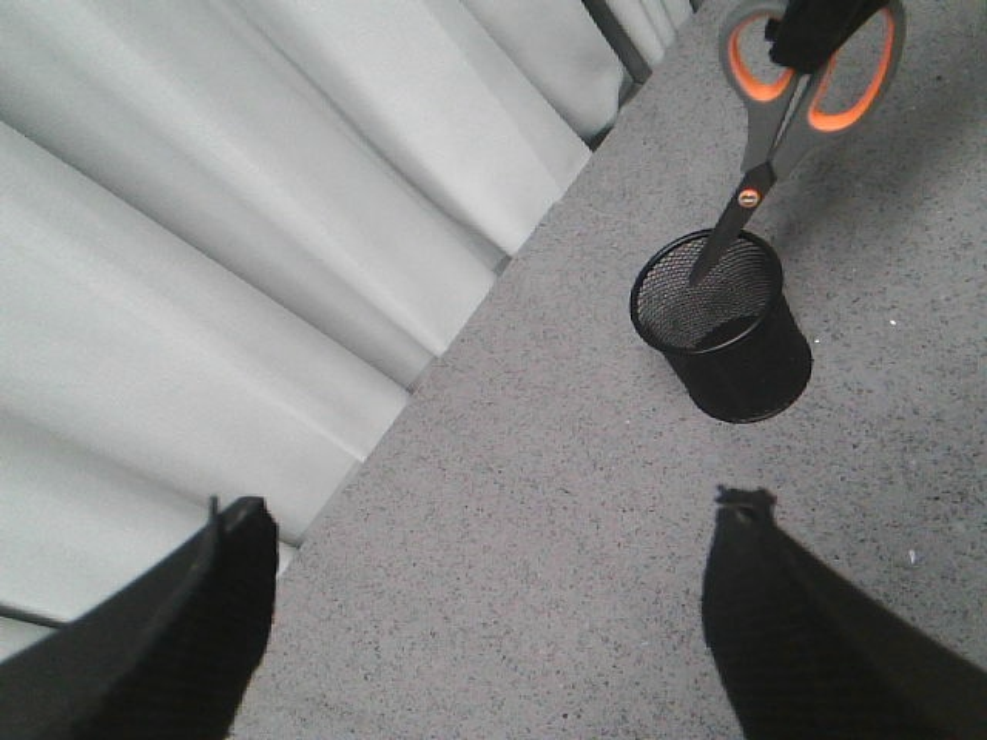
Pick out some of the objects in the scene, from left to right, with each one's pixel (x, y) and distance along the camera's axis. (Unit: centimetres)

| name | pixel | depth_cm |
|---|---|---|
| white curtain | [236, 236] | 53.9 |
| black mesh pen holder | [733, 338] | 42.0 |

